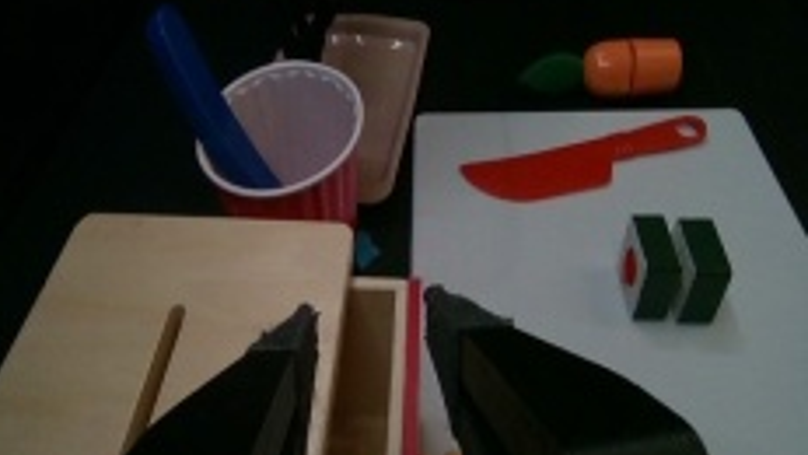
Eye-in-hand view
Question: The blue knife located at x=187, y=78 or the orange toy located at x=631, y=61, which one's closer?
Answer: the blue knife

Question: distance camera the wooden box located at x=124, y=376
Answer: 22 cm

